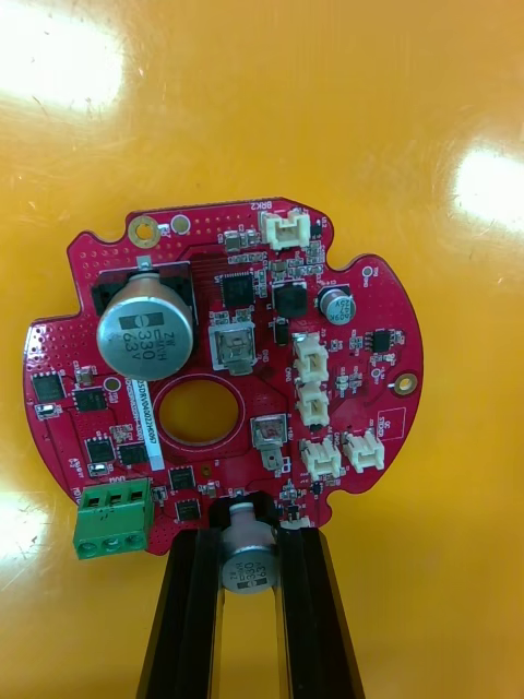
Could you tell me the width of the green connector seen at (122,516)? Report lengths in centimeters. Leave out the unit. 1.7
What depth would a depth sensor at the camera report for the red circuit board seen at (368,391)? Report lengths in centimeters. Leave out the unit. 10.2
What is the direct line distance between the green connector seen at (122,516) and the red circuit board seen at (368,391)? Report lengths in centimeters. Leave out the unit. 6.2
